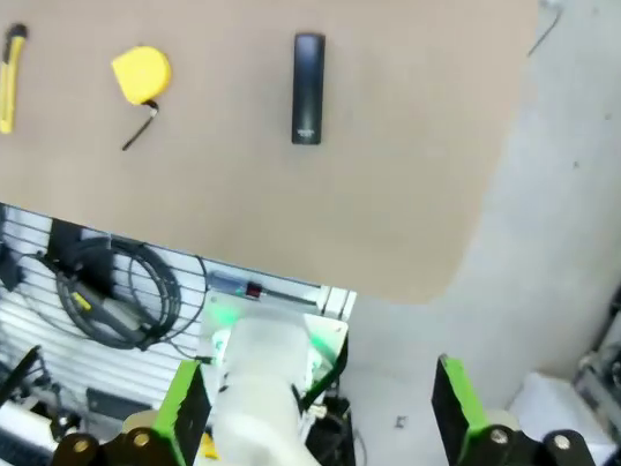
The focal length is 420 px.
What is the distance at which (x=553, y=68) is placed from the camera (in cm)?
125.1

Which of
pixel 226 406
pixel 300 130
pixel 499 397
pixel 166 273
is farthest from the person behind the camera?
pixel 499 397

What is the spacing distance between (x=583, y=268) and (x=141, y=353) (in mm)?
1658

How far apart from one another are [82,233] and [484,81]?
2.106 feet

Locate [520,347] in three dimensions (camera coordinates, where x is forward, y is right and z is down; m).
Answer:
(1.624, 0.911, 0.496)

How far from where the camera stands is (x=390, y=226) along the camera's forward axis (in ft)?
1.594

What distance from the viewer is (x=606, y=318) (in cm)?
157.6

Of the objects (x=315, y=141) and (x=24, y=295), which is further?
(x=24, y=295)

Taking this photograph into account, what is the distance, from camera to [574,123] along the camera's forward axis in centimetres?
131.3

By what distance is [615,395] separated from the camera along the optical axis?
136.6 centimetres

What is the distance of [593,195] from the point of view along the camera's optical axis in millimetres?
1400

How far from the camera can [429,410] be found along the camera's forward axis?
5.693ft

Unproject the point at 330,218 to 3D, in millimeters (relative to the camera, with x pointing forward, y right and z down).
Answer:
(484, 23, -17)

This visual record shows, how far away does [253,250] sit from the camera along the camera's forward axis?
0.498 metres

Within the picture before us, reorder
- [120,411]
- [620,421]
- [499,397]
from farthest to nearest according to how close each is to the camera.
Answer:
[499,397], [620,421], [120,411]

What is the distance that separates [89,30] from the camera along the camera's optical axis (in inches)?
16.20

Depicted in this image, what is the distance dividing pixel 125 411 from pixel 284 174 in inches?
24.20

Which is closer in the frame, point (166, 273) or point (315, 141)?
point (315, 141)

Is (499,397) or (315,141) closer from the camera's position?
(315,141)

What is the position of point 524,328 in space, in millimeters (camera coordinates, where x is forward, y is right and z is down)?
(1590, 907, 400)

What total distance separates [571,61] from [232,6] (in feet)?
4.540

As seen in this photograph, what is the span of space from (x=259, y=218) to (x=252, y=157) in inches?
2.82

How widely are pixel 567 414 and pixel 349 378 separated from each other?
0.944m
